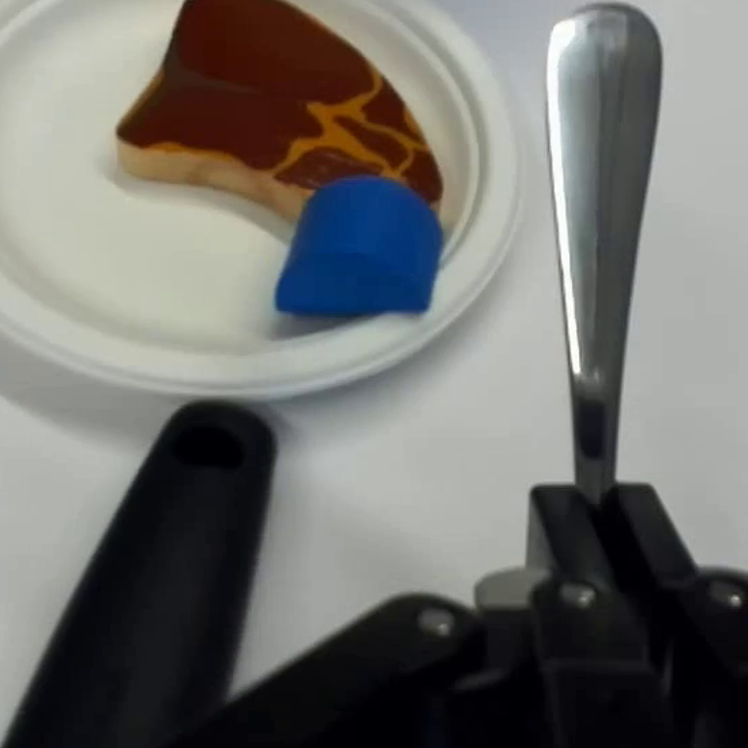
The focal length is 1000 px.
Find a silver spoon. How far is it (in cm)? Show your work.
Location: (606, 181)
Edge pixels: (604, 3), (604, 492)
Size in pixels = 492 − 3 = 489 px
True size ≈ 8.0 cm
Distance = focal length × true size / size in pixels = 1000 × 8.0 / 489 = 16.4 cm
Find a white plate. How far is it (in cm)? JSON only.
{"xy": [60, 260], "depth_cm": 24.0}
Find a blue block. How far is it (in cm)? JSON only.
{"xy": [360, 247], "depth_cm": 22.1}
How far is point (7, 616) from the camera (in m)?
0.201
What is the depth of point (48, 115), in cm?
25.9
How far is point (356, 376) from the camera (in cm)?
22.3
